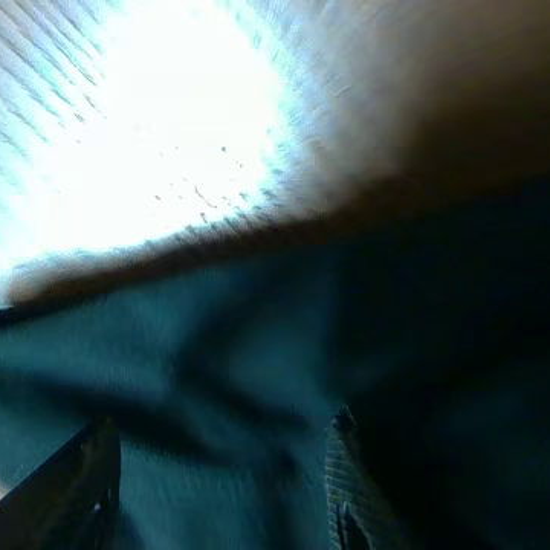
- Horizontal and vertical move so the jaws point at the dark cloth located at 501,323? Reply in plain English.
- Needs 47 millimeters right and 28 millimeters up to point at the dark cloth located at 501,323.
